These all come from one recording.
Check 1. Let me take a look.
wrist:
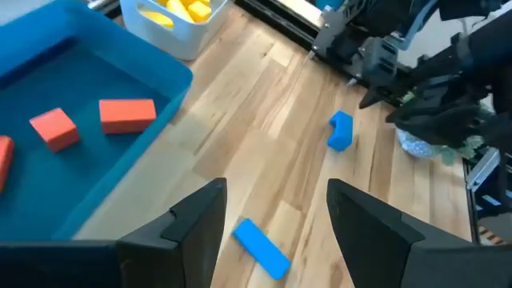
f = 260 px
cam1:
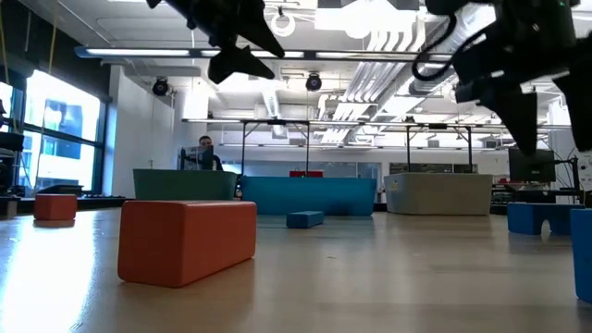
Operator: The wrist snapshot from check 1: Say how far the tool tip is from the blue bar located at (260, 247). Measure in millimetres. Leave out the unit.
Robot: 223
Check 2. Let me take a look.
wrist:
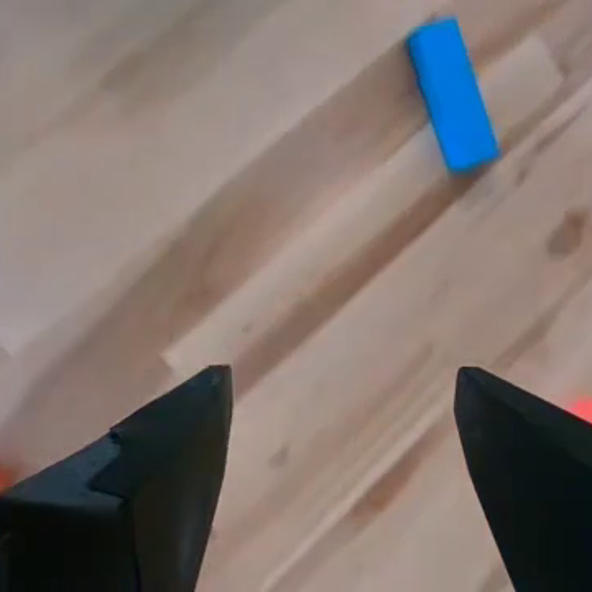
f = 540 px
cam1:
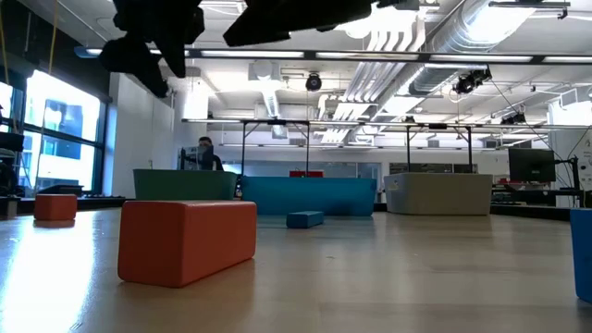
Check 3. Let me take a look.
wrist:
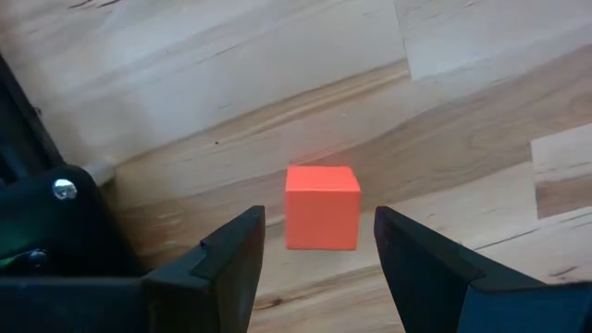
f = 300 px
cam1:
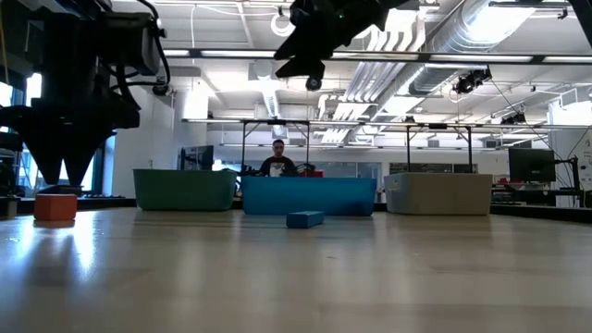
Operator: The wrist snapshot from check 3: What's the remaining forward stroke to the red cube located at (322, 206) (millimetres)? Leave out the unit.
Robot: 10
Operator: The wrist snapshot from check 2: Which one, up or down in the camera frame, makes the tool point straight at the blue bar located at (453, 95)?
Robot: up
